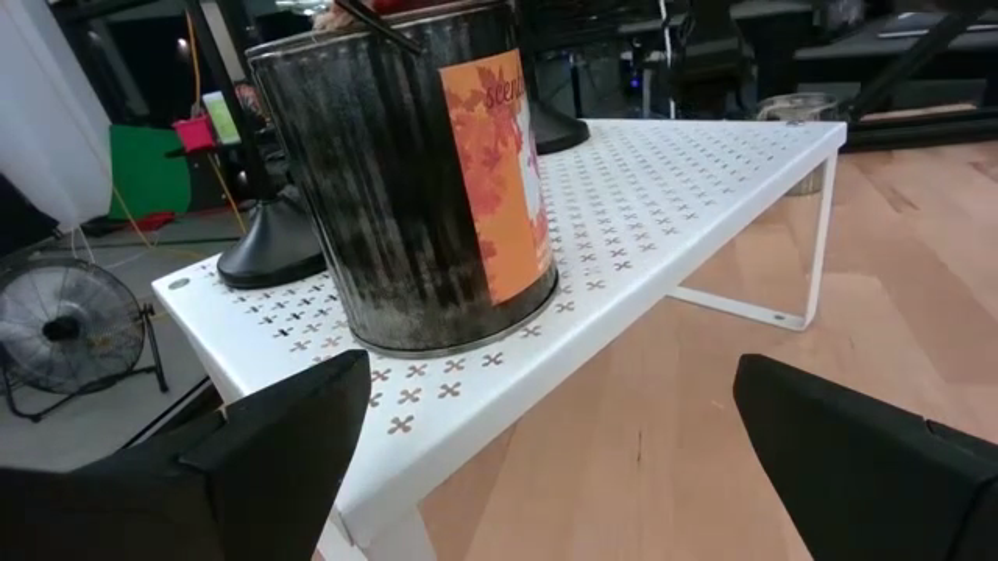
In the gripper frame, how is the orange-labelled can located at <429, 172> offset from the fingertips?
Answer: Left: 0.029 meters, up: 0.039 meters and forward: 0.032 meters
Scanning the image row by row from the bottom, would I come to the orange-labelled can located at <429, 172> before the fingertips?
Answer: No
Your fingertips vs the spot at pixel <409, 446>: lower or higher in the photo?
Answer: Higher
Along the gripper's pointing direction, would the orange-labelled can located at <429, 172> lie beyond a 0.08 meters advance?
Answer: No
